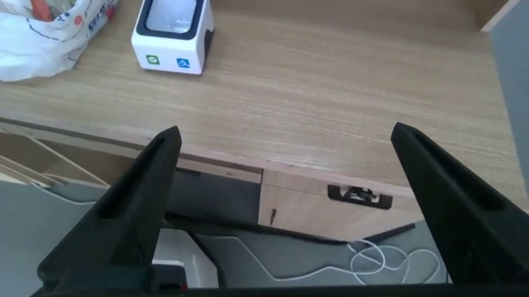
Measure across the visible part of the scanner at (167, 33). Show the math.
Real span ≈ 11.4 cm
Edges: (134, 30), (212, 38)
Span in pixels = √((212 − 134)² + (38 − 30)²) = 78 px
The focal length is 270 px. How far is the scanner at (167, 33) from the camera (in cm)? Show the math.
Depth = focal length × real span ÷ span in pixels = 270 × 11.4 ÷ 78 = 39.5 cm
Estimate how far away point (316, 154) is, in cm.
37.7
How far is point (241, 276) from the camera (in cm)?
109.0
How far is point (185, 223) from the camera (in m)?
1.01
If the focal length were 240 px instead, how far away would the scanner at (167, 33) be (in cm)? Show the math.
Depth = focal length × real span ÷ span in pixels = 240 × 11.4 ÷ 78 = 35.1 cm
